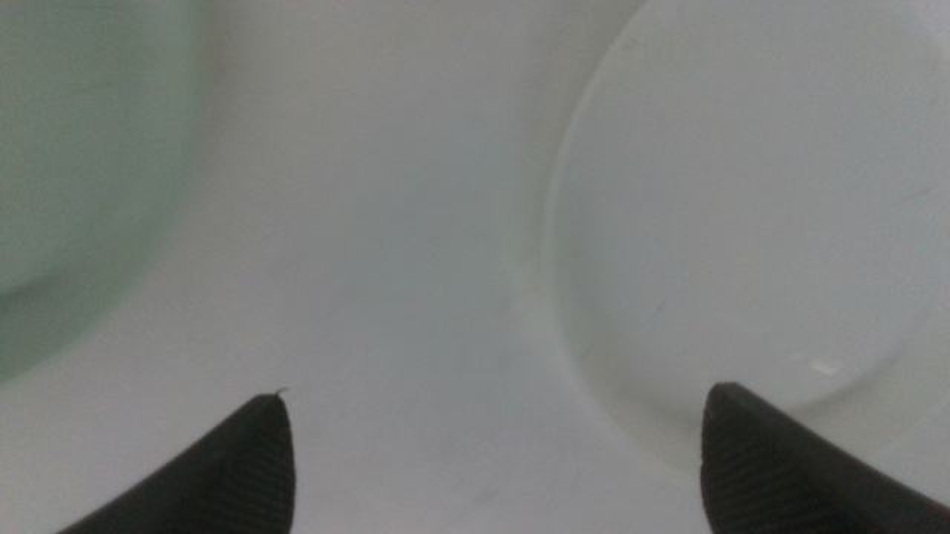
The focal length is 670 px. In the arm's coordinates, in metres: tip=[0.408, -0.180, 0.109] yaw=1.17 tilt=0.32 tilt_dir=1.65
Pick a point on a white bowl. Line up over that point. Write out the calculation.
White bowl: at (742, 223)
Going straight down, the gripper lands at: (407, 301)
Error right in the picture: about 0.111 m
Error up in the picture: about 0.015 m
Picture right, in the arm's axes = (cos(yaw), sin(yaw)) = (cos(1.17), sin(1.17)) = (0.390, 0.921)
Picture up, in the arm's axes = (-sin(yaw), cos(yaw)) = (-0.921, 0.390)
Move = error right * picture right + error up * picture up = 0.111 * (0.390, 0.921) + 0.015 * (-0.921, 0.390) = (0.029, 0.108) m
Target = tip + move = (0.408, -0.180) + (0.029, 0.108) = (0.437, -0.072) m
Length of the move = sqrt(0.029^2 + 0.108^2) = 0.112 m
Lined up to begin with (within 0.02 m)? 0.112 >= 0.02, so no
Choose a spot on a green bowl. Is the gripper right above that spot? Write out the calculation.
Green bowl: at (74, 177)
Going straight down, the gripper lands at: (407, 301)
Error right in the picture: about -0.081 m
Error up in the picture: about 0.044 m
Picture right, in the arm's axes = (cos(yaw), sin(yaw)) = (cos(1.17), sin(1.17)) = (0.390, 0.921)
Picture up, in the arm's axes = (-sin(yaw), cos(yaw)) = (-0.921, 0.390)
Move = error right * picture right + error up * picture up = -0.081 * (0.390, 0.921) + 0.044 * (-0.921, 0.390) = (-0.072, -0.057) m
Target = tip + move = (0.408, -0.180) + (-0.072, -0.057) = (0.336, -0.237) m
Length of the move = sqrt((-0.072)^2 + (-0.057)^2) = 0.092 m
Lined up (within 0.02 m)? 0.092 >= 0.02, so no
